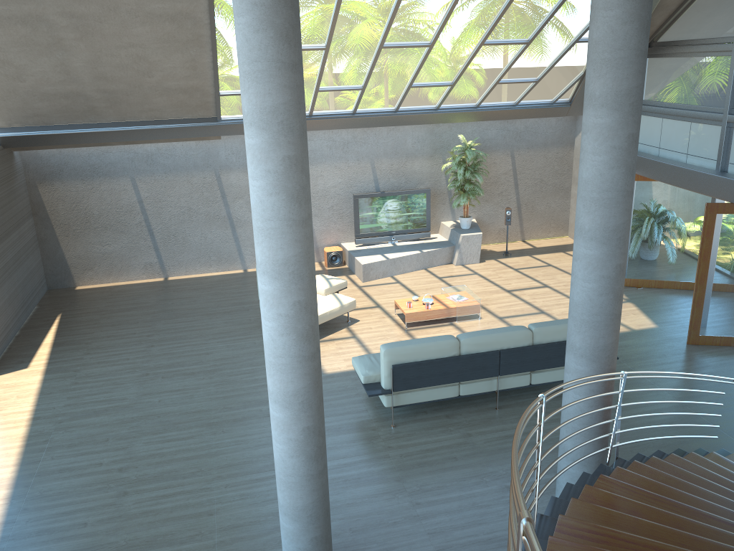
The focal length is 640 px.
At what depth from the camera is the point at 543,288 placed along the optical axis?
36.4 ft

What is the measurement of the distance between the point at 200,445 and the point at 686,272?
8.36 meters

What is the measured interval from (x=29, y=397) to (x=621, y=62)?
7.56 metres

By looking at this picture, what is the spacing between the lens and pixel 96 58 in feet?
27.4

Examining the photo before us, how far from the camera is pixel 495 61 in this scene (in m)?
9.94

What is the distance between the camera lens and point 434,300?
9.99 metres

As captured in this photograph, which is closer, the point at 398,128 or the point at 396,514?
the point at 396,514

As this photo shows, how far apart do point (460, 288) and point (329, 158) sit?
159 inches

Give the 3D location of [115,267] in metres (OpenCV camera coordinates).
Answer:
(-4.77, -0.16, 12.06)

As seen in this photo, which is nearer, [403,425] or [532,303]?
[403,425]

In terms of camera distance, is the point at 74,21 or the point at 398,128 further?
the point at 398,128

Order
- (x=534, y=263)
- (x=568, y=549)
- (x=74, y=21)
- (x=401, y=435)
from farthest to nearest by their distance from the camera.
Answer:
1. (x=534, y=263)
2. (x=74, y=21)
3. (x=401, y=435)
4. (x=568, y=549)

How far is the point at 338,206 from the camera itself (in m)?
12.7

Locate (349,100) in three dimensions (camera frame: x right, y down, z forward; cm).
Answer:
(-29, -291, 1058)

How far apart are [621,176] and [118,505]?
515cm

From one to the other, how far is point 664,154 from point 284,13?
8140mm

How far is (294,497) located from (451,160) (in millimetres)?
9631

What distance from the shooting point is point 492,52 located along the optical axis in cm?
962

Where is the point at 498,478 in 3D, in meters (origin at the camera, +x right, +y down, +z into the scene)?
(1.26, 1.94, 6.07)

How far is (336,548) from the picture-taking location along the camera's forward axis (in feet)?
17.3

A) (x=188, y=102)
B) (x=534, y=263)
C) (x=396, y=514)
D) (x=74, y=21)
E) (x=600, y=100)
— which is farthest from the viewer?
(x=534, y=263)

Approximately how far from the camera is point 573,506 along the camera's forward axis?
12.4 ft

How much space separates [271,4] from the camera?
3.51 metres
